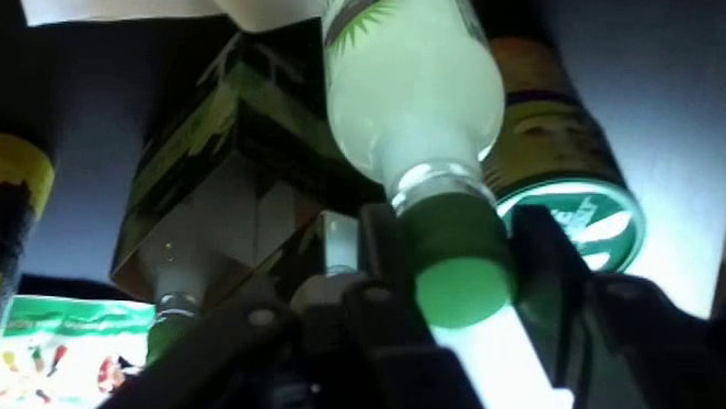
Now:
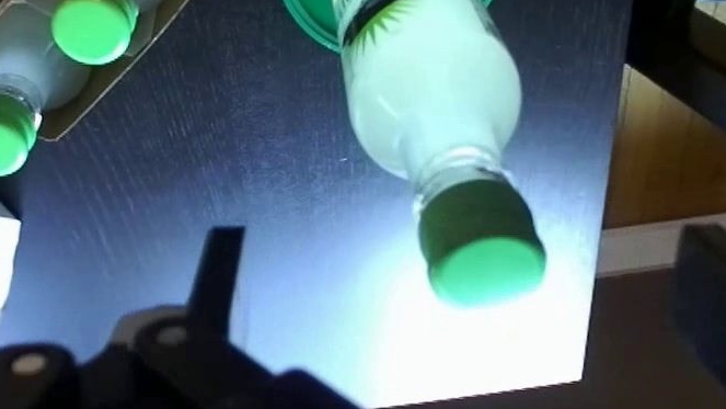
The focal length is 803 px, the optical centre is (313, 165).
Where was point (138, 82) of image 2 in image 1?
hidden
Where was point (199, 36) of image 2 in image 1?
hidden
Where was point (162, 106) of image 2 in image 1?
hidden
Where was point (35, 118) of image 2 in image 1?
hidden
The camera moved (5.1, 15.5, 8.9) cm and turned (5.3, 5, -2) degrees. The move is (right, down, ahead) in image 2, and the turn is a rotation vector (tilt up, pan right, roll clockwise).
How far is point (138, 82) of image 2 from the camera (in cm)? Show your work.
Same point in image 1: hidden, so can't triangulate
Depth ≈ 45.8 cm
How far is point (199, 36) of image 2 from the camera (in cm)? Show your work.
Same point in image 1: hidden, so can't triangulate
Depth ≈ 44.4 cm
